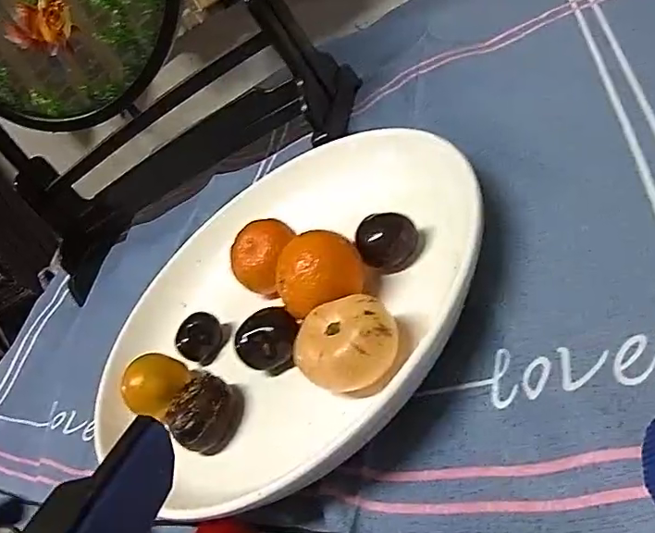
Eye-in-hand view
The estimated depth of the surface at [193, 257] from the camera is 40.2 cm.
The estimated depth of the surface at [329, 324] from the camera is 23.9 cm.
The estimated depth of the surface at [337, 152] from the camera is 36.6 cm.
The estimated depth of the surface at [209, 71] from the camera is 46.5 cm.
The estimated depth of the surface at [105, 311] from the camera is 50.1 cm.
